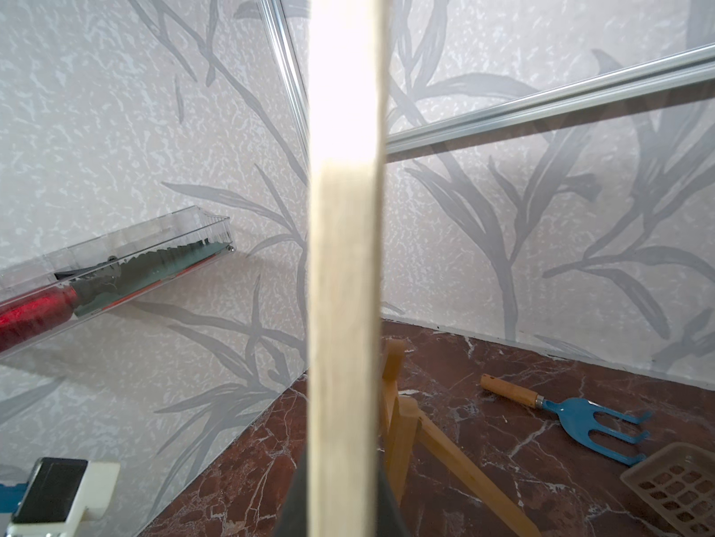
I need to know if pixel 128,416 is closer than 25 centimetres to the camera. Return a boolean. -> false
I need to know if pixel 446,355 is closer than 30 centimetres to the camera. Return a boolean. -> false
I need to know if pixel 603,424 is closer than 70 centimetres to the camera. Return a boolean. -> true
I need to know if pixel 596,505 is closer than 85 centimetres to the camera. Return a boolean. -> true
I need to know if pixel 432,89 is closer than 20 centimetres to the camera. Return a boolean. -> false
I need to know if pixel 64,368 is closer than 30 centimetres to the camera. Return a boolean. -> false
